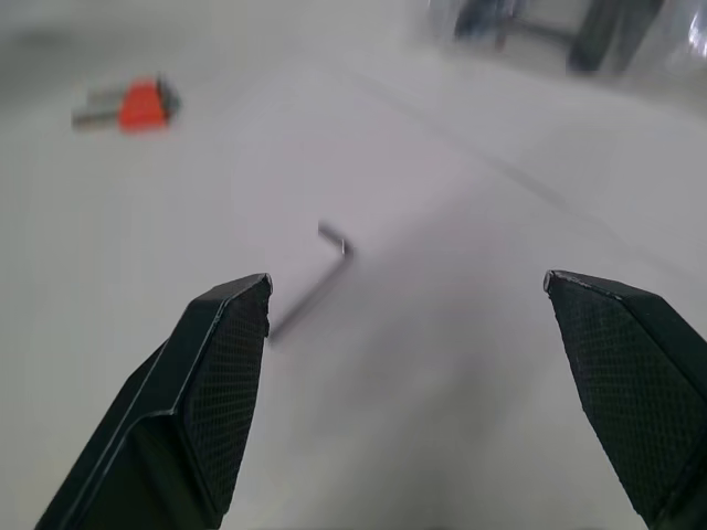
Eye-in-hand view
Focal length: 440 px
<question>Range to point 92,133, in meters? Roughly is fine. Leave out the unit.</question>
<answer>0.29</answer>
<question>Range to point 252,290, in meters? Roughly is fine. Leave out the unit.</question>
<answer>0.09</answer>
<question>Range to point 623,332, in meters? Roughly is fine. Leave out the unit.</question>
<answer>0.07</answer>
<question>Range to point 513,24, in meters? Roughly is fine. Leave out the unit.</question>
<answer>0.34</answer>
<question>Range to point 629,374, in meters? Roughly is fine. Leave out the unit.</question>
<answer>0.07</answer>
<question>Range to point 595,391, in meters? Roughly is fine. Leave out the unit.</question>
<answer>0.08</answer>
